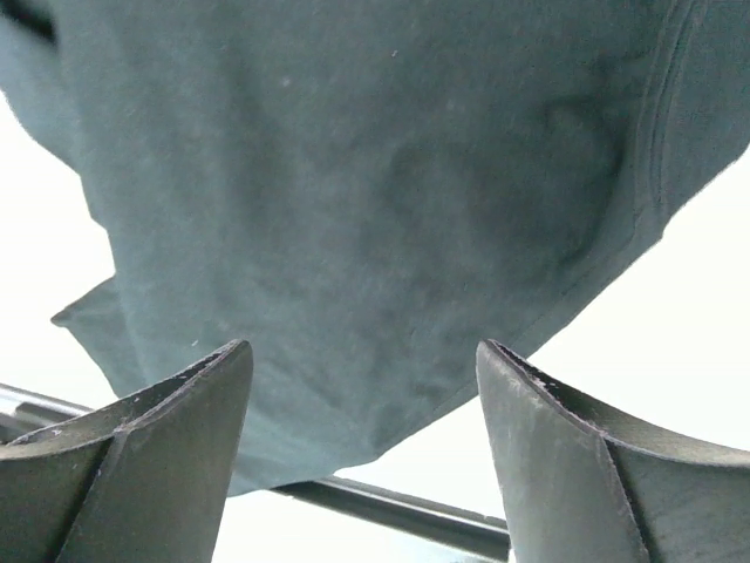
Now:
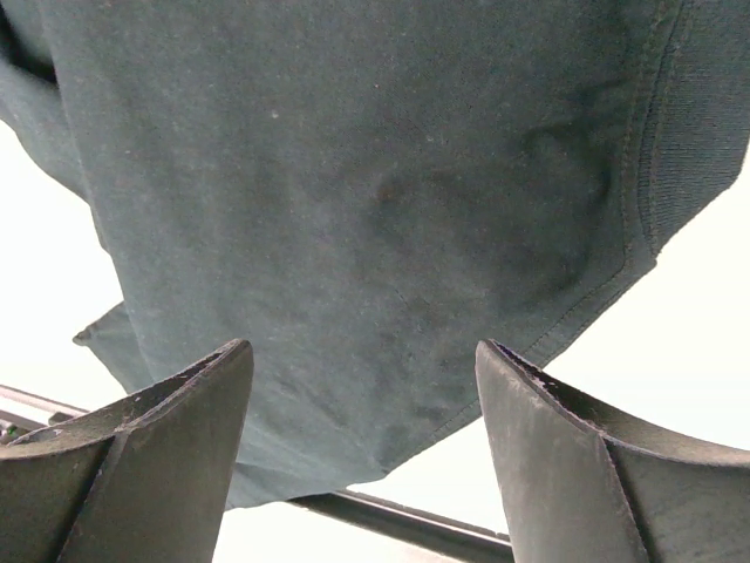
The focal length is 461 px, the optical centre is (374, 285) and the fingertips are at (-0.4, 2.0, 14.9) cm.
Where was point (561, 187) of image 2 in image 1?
[575, 159]
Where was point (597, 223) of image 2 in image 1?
[607, 195]
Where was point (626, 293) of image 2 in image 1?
[631, 267]
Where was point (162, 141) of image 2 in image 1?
[167, 104]
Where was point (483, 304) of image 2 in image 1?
[490, 278]
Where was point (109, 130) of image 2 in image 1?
[111, 91]
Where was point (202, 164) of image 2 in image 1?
[207, 131]
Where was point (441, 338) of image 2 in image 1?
[445, 313]
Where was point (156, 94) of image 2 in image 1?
[164, 53]
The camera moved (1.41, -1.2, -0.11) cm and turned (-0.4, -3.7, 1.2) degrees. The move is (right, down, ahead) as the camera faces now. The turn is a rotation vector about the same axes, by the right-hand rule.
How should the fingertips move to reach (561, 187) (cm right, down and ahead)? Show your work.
Match in image 1: (575, 159)
Lens distortion: small
Corrected for the turn = (575, 159) rotated by (0.4, 3.7, -1.2) degrees = (609, 147)
Shift in x = 609 − 561 = 48 px
Pixels from centre = 609 − 374 = 235 px
Depth = (focal length × move right − pixels from centre × move ahead) ÷ shift = (461 × 1.41 − 235 × (-0.11)) ÷ 48 = (650.01 − (-25.85)) ÷ 48 = 675.86 ÷ 48 = 14.1 cm
Right of the camera = (x − centre x) × depth ÷ focal length = (561 − 374) × 14.1 ÷ 461 = 5.7 cm
Down from the camera = (y − centre y) × depth ÷ focal length = (187 − 285) × 14.1 ÷ 461 = -3.0 cm
From the fingertips = (right, down, depth) − fingertips = (5.7, -3.0, 14.1) − (-0.4, 2.0, 14.9) = (6.1, -5.0, -0.8) cm
If I closed now, would that point be between the fingertips? no
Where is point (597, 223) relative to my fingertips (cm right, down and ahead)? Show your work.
Match in image 1: (607, 195)
Lens distortion: small
Corrected for the turn = (607, 195) rotated by (0.4, 3.7, -1.2) degrees = (644, 183)
Shift in x = 644 − 597 = 47 px
Pixels from centre = 644 − 374 = 270 px
Depth = (focal length × move right − pixels from centre × move ahead) ÷ shift = (461 × 1.41 − 270 × (-0.11)) ÷ 47 = (650.01 − (-29.7)) ÷ 47 = 679.71 ÷ 47 = 14.5 cm
Right of the camera = (x − centre x) × depth ÷ focal length = (597 − 374) × 14.5 ÷ 461 = 7.0 cm
Down from the camera = (y − centre y) × depth ÷ focal length = (223 − 285) × 14.5 ÷ 461 = -2.0 cm
From the fingertips = (right, down, depth) − fingertips = (7.0, -2.0, 14.5) − (-0.4, 2.0, 14.9) = (7.4, -4.0, -0.4) cm
If I closed now, would that point be between the fingertips? no
